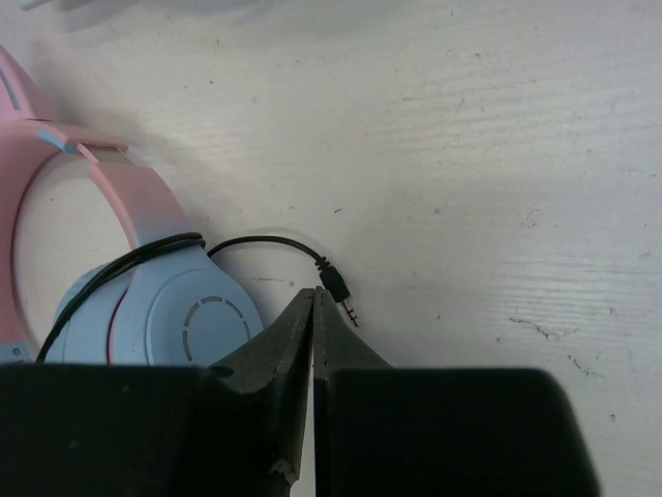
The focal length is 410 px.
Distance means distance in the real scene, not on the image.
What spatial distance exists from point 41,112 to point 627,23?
0.238 metres

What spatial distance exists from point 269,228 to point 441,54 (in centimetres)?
10.1

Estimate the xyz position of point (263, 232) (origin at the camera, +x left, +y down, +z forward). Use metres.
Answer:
(0.032, -0.010, 0.189)

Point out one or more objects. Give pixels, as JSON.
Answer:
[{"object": "plug", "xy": [339, 294]}]

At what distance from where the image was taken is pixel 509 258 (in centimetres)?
15.6

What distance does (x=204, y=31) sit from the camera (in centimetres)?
18.1

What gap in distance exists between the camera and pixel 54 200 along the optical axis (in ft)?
0.753

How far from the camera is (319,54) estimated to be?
16.6 cm

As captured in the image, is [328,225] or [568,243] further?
[328,225]

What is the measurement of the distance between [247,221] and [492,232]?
108mm

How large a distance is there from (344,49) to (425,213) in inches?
2.91

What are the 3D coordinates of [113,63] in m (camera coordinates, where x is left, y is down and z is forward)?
(0.109, -0.095, 0.200)

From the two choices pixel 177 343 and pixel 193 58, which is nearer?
pixel 177 343

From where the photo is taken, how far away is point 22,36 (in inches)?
8.50

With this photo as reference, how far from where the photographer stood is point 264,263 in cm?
19.2

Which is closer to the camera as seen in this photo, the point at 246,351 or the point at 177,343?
the point at 246,351

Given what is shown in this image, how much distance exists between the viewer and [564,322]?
0.154 meters

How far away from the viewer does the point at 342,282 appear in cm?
17.7
